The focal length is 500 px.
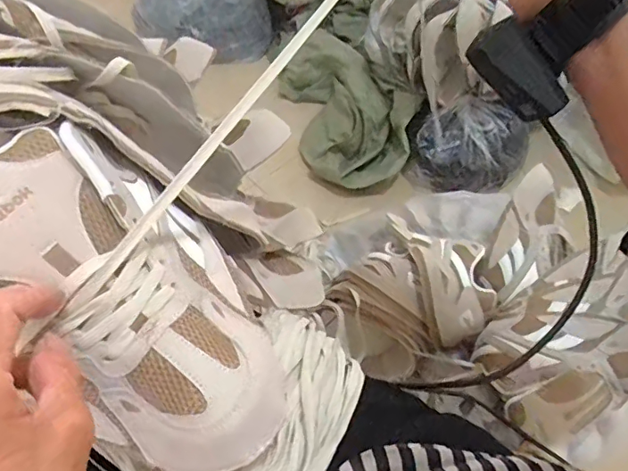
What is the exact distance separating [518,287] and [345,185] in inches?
17.52

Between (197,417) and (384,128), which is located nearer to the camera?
(197,417)

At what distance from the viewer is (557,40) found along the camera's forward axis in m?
0.32

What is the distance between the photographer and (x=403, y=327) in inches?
26.32

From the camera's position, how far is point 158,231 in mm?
317

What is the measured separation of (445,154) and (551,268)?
1.401 feet

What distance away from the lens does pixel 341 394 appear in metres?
0.39

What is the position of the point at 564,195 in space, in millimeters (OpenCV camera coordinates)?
(539, -86, 1088)

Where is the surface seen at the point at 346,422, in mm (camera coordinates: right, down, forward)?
(25, 142, 385)

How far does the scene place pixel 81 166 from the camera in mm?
289

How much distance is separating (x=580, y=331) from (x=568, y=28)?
382mm

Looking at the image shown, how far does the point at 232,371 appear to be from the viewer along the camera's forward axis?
288 mm

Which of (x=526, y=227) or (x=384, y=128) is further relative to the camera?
(x=384, y=128)

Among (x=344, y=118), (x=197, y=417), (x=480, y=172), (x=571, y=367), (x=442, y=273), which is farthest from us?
(x=344, y=118)

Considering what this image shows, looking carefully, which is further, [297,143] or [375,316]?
[297,143]

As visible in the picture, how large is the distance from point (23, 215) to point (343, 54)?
0.95m

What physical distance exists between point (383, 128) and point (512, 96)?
0.75 meters

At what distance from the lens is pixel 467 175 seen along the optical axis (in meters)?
1.00

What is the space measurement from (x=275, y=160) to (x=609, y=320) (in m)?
0.76

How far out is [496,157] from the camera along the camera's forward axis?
1040 millimetres

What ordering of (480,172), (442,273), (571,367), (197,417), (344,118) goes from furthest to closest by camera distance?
1. (344,118)
2. (480,172)
3. (442,273)
4. (571,367)
5. (197,417)

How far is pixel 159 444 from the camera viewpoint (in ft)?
0.94

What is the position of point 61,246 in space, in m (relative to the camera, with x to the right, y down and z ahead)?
(-0.137, 0.006, 0.275)
